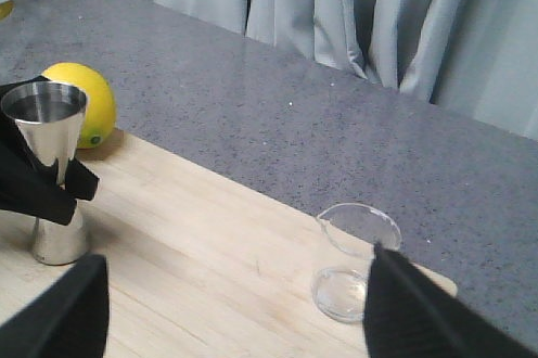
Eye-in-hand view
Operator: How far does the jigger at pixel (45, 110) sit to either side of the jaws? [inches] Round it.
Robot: Left by 5 in.
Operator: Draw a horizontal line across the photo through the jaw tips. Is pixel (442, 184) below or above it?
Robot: Above.
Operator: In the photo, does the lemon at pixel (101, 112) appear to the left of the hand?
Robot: Yes.
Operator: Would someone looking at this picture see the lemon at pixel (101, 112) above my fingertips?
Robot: Yes.
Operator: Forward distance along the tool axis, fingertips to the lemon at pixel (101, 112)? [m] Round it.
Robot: Roughly 0.33 m.
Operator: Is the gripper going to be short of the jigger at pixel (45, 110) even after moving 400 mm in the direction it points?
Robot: No.
